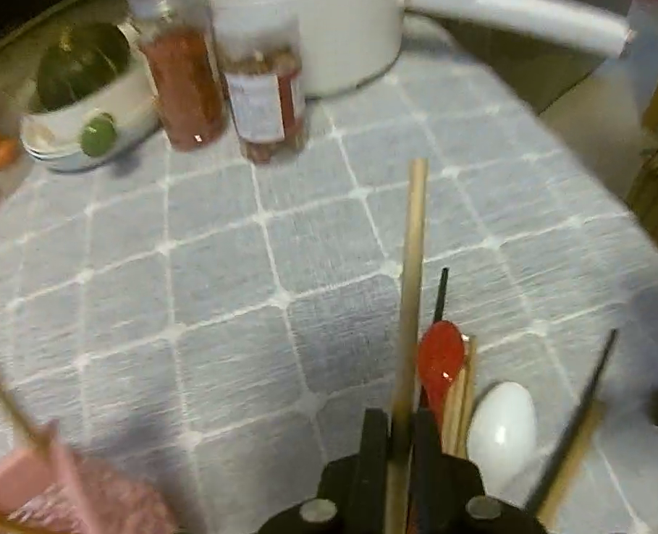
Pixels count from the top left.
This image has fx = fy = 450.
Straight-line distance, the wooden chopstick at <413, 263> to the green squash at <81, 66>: 358 mm.
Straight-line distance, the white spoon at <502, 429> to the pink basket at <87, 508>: 191 mm.
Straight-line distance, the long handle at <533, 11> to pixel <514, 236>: 207 mm.
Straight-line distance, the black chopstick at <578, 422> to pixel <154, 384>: 250 mm.
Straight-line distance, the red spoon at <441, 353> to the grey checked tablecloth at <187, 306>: 161 mm.
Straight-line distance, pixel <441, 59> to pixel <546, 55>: 449 mm.
